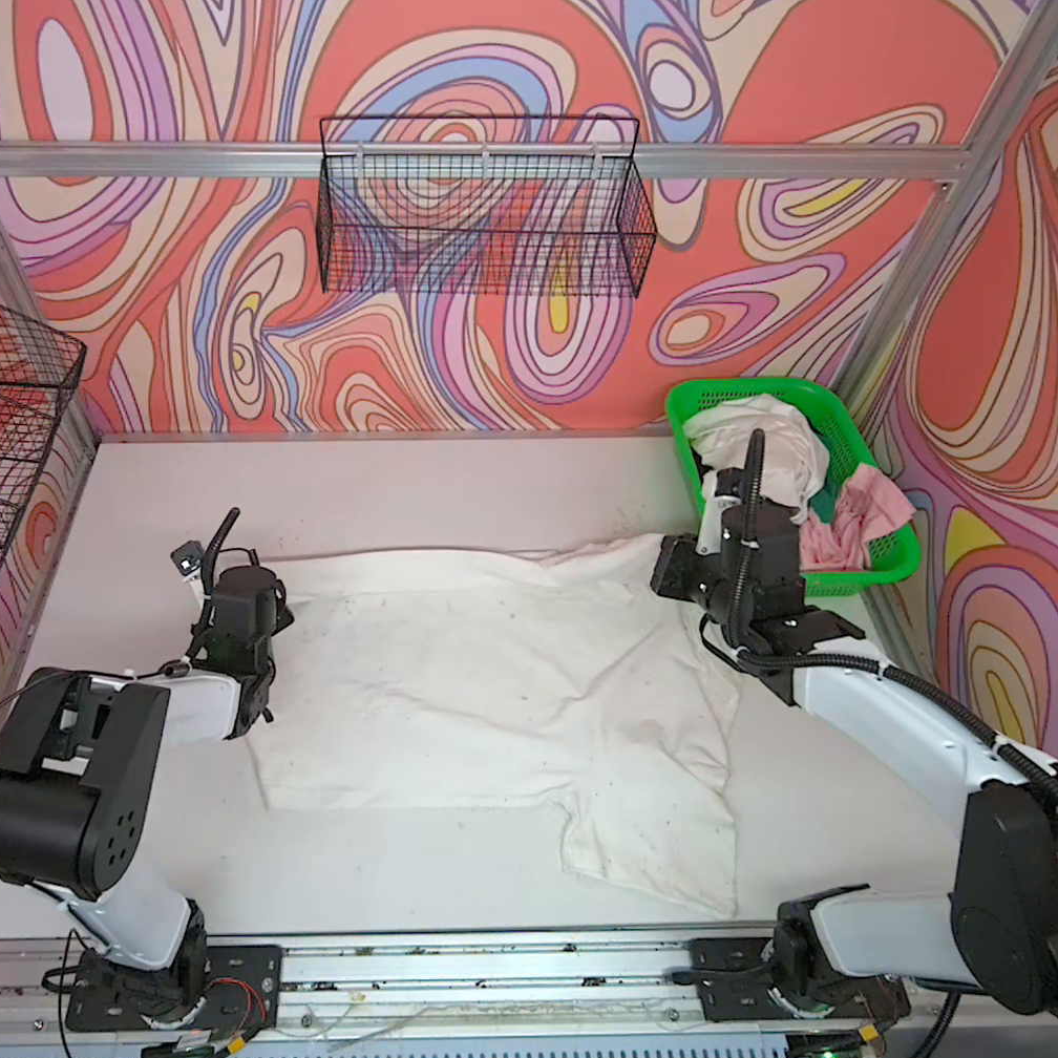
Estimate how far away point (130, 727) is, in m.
0.49
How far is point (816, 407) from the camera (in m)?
1.18
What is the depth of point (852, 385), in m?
1.18
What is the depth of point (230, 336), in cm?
113.9
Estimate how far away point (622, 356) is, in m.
1.18
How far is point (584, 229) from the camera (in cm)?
103.3
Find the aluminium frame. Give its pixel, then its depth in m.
(955, 166), 0.937 m
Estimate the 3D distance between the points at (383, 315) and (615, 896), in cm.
80.4
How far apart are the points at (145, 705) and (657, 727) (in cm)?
63.6
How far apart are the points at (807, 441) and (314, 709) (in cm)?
77.2
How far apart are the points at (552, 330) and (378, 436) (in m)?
0.33
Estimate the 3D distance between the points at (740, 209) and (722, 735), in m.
0.67
